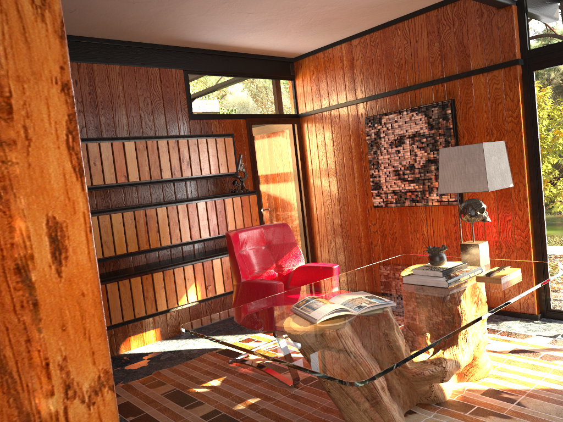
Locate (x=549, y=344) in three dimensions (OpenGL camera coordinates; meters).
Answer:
(1.78, -0.89, -3.24)

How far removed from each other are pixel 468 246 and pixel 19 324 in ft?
9.36

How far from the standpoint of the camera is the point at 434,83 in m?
4.10

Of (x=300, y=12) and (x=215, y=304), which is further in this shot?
(x=215, y=304)

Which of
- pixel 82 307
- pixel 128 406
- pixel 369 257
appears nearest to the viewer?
pixel 82 307

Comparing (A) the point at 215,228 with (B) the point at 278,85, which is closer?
(A) the point at 215,228

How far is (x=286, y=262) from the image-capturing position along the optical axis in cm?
363

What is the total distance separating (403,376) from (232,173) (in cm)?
252

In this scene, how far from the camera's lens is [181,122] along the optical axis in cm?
444

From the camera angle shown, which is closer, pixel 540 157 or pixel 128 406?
pixel 128 406

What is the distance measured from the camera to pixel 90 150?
3586 mm

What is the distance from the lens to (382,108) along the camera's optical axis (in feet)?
14.9

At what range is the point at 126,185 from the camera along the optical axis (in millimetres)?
3777

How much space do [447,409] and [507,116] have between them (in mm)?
2273

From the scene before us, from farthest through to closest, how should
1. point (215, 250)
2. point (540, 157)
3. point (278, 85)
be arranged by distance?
point (278, 85)
point (215, 250)
point (540, 157)

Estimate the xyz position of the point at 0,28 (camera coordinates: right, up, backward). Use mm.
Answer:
(-253, 164, -439)

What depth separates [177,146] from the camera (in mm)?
4085

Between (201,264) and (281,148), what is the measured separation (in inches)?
76.3

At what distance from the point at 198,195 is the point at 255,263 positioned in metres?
1.22

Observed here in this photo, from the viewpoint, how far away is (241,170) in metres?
4.61

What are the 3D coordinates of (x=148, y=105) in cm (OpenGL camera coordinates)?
(-115, 91, -423)

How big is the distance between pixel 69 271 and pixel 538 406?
8.76 feet

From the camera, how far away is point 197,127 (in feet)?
14.9
